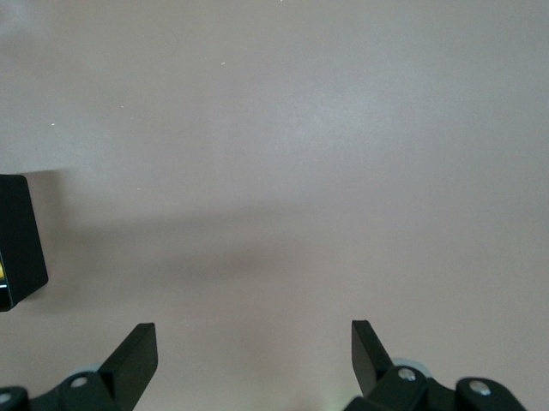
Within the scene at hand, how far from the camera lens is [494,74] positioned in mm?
571

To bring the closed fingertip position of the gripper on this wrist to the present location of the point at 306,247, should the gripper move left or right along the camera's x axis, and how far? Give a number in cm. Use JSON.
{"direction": "right", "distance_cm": 6.8}

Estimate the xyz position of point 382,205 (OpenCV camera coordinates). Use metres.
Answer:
(0.196, -0.002, 0.617)

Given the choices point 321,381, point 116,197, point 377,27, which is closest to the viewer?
point 377,27

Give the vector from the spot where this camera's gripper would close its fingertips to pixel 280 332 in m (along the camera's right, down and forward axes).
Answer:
(0.018, 0.194, 0.502)

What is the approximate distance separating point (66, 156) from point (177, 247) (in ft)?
0.889

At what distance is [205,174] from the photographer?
620 millimetres

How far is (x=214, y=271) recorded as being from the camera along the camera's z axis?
2.134 feet

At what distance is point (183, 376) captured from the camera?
691 millimetres

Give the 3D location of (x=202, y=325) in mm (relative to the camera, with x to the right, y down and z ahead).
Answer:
(-149, 241, 670)

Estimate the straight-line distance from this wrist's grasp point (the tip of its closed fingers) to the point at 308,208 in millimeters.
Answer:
468

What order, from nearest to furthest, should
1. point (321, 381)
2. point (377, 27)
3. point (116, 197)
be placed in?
point (377, 27)
point (116, 197)
point (321, 381)

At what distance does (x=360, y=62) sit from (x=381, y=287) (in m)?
0.419

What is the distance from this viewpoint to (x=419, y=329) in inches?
25.69

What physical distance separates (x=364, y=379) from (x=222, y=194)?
519 mm

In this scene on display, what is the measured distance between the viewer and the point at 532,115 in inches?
22.80

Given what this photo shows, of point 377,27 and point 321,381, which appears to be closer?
point 377,27

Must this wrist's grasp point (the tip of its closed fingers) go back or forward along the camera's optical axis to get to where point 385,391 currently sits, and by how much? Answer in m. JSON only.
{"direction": "back", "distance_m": 0.064}

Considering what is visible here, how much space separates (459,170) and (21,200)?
2.632 ft

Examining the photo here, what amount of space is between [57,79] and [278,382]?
727mm

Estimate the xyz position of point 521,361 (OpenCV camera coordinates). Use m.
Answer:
(0.487, 0.309, 0.656)

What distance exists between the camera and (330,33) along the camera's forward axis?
57.2 centimetres

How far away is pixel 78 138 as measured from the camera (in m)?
0.617

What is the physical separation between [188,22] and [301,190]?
1.174ft

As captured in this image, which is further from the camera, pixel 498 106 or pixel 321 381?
pixel 321 381

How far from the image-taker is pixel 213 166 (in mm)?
617
